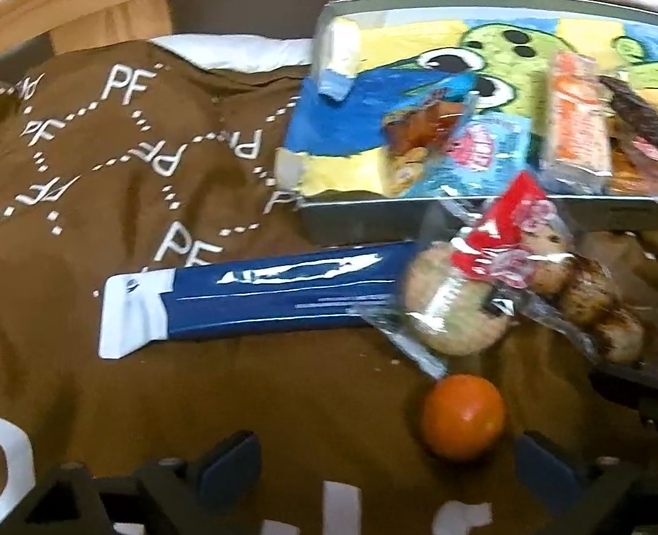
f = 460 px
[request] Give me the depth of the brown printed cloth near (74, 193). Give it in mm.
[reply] about 231 mm
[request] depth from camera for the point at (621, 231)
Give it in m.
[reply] about 0.223 m
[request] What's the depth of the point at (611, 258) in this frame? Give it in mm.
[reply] about 214 mm
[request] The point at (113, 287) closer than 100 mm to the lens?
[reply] no
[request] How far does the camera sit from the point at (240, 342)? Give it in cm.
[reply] about 20.7 cm
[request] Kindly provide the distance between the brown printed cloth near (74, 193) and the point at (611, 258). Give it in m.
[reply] about 0.300 m
